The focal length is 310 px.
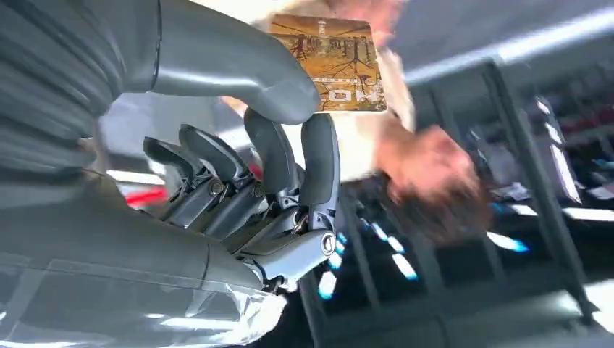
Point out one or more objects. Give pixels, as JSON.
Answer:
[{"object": "brown printed card", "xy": [337, 62]}]

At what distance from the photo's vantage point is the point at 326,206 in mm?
131

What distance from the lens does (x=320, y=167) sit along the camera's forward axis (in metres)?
0.134
